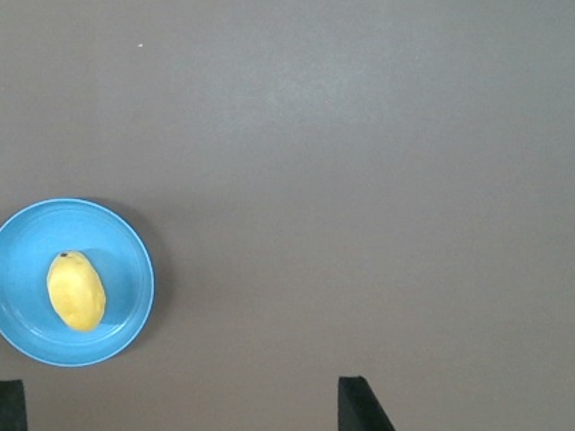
> Do you need to move left to be aligned with the yellow potato? (yes/no)
yes
> The yellow potato: still ahead of the fingertips after they advance 95 centimeters in the direction they face? (yes/no)
no
